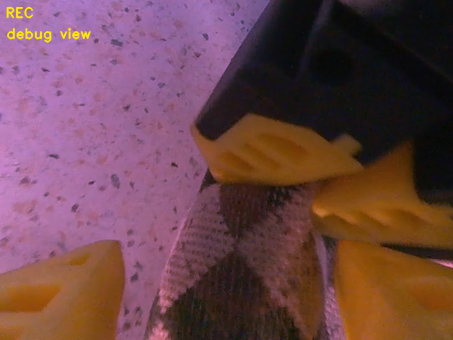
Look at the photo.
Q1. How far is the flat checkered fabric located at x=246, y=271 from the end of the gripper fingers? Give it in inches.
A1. 0.3 inches.

